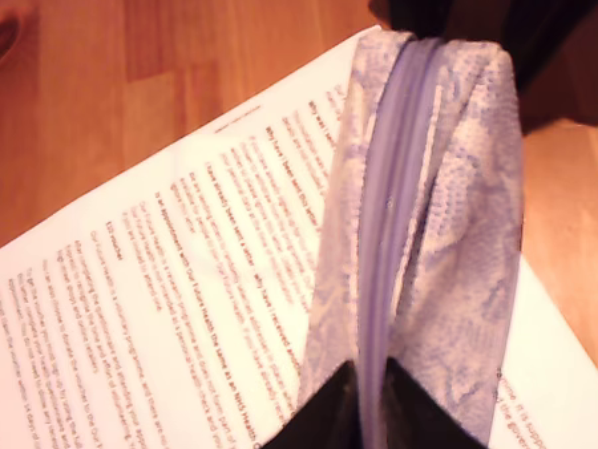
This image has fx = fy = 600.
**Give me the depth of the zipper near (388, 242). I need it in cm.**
approximately 13.0 cm

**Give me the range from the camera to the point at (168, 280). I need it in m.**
approximately 0.245 m

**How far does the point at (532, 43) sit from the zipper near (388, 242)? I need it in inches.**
approximately 3.4 in

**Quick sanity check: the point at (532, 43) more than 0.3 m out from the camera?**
no

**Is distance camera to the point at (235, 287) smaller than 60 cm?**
yes

